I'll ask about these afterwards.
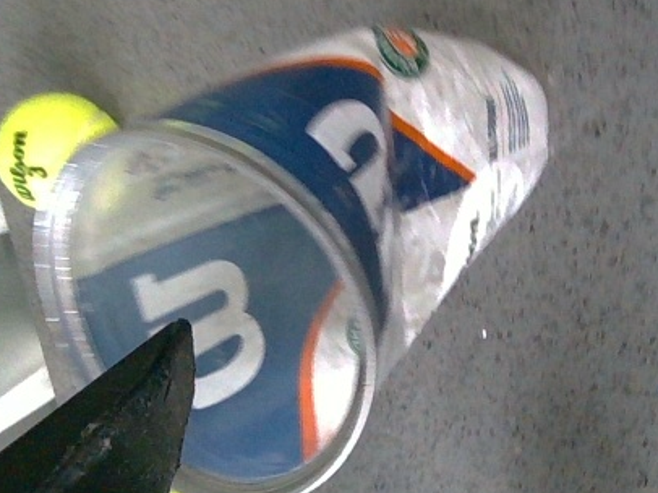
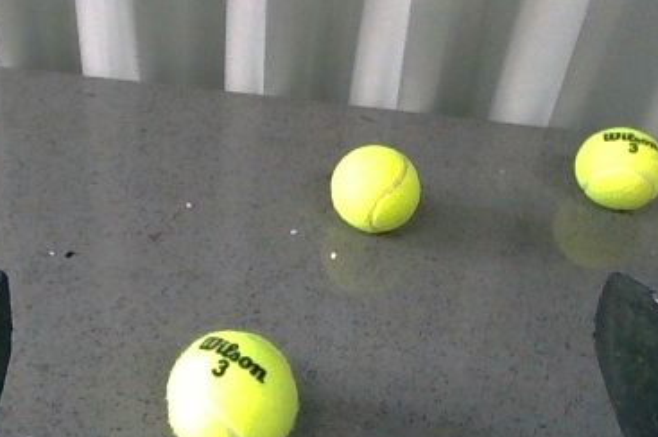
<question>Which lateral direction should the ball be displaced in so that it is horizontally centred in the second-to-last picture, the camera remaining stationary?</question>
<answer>Right.</answer>
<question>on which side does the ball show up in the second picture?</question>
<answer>Left.</answer>
